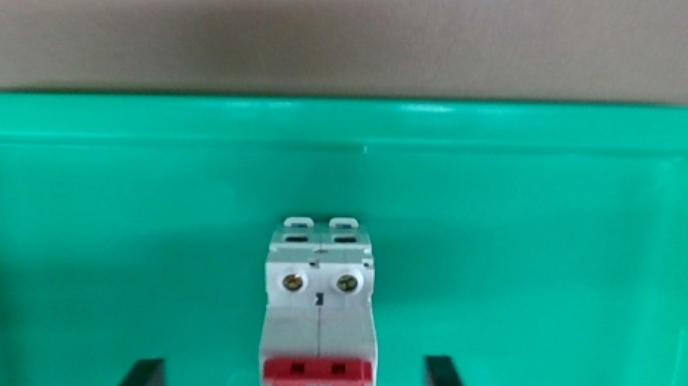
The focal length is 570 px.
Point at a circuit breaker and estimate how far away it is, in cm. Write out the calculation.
Pixel: (319, 336)
Edges: (260, 341), (375, 341)
Size in the image = 375 - 260 = 115 px
Actual size ≈ 3.5 cm
Depth = focal length · actual size / size in the image = 570 · 3.5 / 115 = 17.3 cm
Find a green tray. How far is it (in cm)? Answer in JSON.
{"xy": [581, 250], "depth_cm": 23.2}
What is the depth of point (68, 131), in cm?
19.1
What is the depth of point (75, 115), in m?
0.19
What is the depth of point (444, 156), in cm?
22.0
